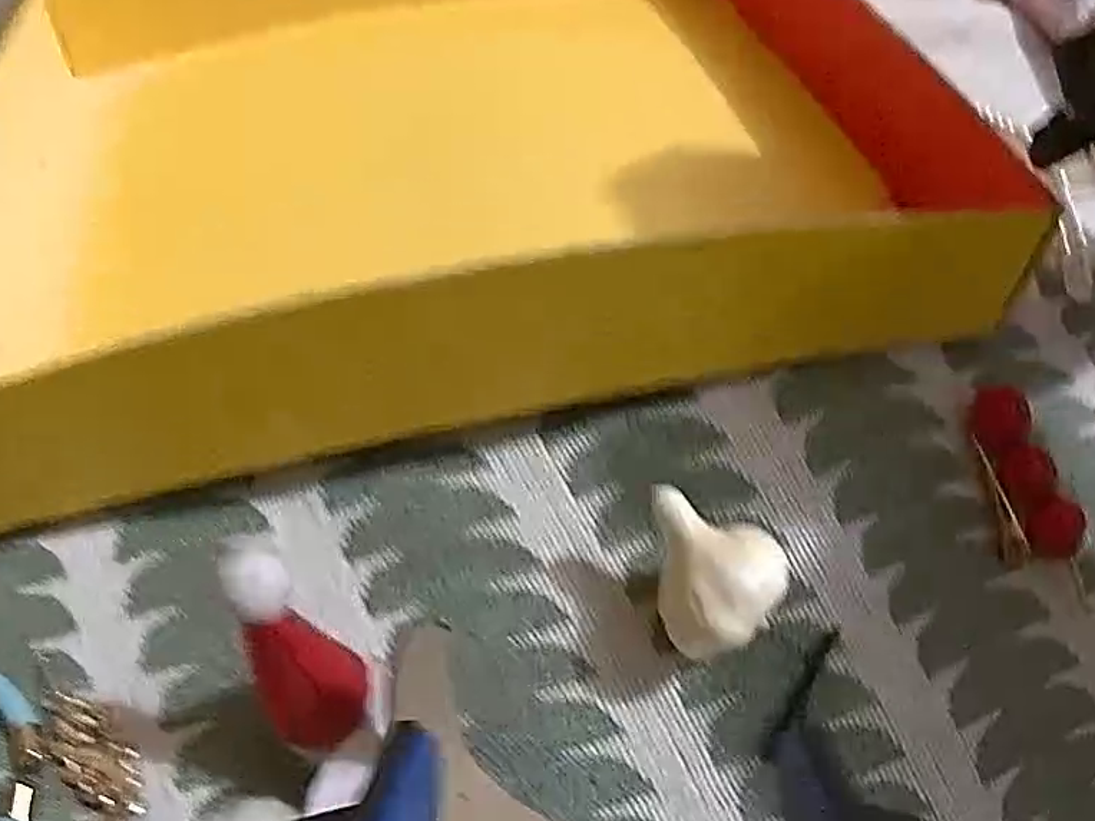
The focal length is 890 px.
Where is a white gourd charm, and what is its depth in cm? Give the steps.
Pixel: (720, 578)
Opposite edges: (661, 574), (787, 569)
Size in the image = √((787 − 661)² + (574 − 569)²) = 126 px
Physical size ≈ 3.0 cm
Depth = focal length × physical size / size in the image = 890 × 3.0 / 126 = 21.2 cm
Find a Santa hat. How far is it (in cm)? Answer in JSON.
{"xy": [314, 682], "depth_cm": 17.5}
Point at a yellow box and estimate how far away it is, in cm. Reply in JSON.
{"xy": [290, 184], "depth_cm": 28.1}
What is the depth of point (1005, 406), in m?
0.24
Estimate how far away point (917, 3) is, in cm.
40.1
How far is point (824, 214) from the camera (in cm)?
28.8
